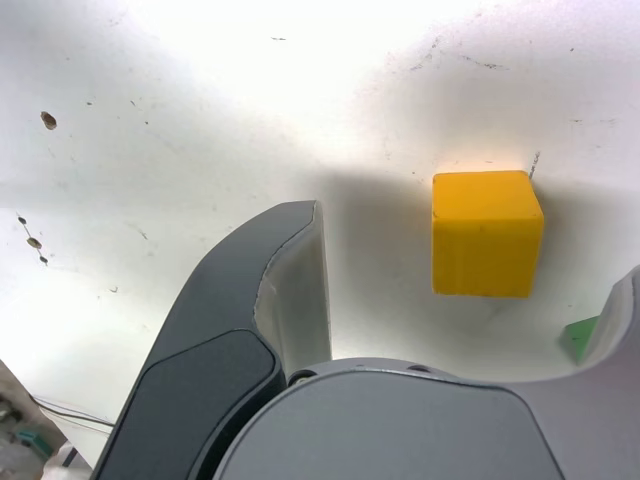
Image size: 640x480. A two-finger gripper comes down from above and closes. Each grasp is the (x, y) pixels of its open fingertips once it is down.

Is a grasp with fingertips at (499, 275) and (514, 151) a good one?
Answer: Yes

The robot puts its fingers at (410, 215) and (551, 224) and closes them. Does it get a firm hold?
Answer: Yes

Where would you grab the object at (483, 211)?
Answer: [[408, 220], [552, 219]]

